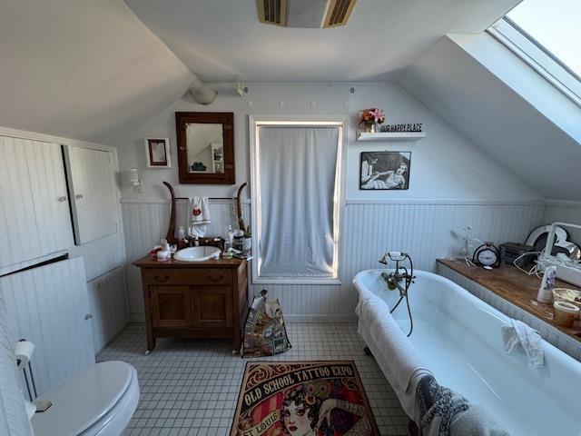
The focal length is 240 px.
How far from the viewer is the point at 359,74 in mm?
2141

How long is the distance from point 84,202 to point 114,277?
80 cm

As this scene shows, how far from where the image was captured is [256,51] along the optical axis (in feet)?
5.68

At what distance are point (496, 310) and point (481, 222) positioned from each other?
1070 mm

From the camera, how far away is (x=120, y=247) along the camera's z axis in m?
2.41

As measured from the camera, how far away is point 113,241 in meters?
2.32

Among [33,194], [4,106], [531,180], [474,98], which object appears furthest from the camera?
[531,180]

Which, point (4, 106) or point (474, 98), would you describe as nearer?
point (4, 106)

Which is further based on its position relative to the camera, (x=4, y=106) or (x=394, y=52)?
(x=394, y=52)

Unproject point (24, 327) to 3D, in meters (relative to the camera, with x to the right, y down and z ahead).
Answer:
(-1.61, 0.66, 1.46)

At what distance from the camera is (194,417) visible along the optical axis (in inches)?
61.2

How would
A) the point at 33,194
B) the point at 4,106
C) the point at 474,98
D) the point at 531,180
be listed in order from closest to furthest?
the point at 4,106, the point at 33,194, the point at 474,98, the point at 531,180

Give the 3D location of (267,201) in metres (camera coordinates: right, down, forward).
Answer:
(-0.24, -0.17, 2.47)

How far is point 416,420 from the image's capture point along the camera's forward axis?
3.92 ft

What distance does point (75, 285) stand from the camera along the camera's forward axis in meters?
1.78

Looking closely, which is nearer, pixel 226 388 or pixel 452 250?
pixel 226 388

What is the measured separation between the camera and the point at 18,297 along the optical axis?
143 centimetres

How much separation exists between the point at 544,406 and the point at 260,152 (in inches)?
104

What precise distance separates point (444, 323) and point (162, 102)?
126 inches

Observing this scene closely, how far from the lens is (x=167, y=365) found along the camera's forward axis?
1987 mm

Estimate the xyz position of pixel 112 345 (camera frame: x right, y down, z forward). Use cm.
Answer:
(-164, 118, 222)

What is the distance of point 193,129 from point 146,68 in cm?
68

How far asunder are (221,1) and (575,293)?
2842 millimetres
